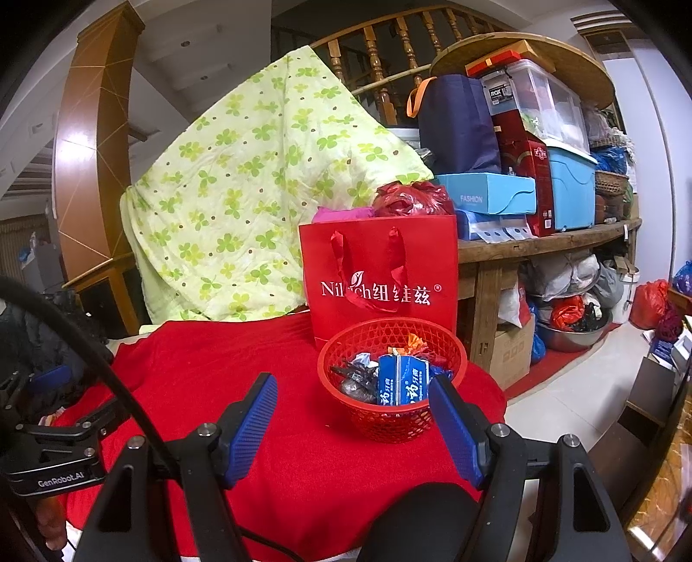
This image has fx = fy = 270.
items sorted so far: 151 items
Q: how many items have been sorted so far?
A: 151 items
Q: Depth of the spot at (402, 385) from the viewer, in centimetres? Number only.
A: 36.4
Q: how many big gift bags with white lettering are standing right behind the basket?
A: there's one gift bag standing right behind it.
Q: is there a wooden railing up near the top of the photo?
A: yes, there's a wooden railing with turned posts up there.
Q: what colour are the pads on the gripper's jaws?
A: the pads on the jaws are blue.
